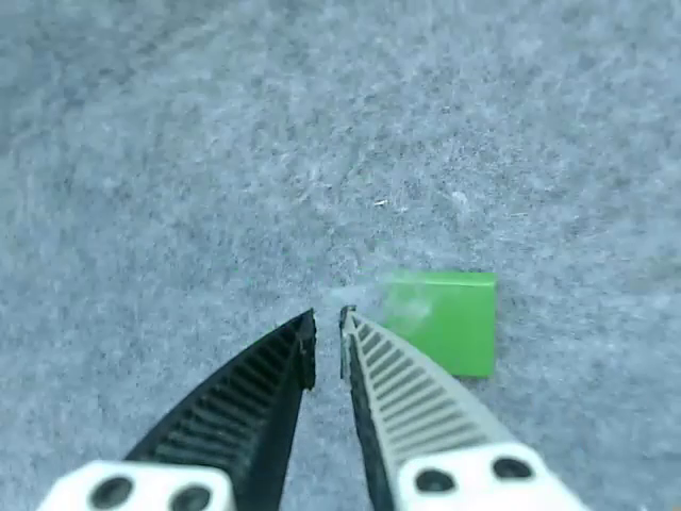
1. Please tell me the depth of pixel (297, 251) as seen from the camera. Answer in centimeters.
16.9
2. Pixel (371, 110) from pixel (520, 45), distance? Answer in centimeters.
4.5
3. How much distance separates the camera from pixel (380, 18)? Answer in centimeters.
13.9
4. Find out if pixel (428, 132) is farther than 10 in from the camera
No.
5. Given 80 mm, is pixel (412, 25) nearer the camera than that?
No.
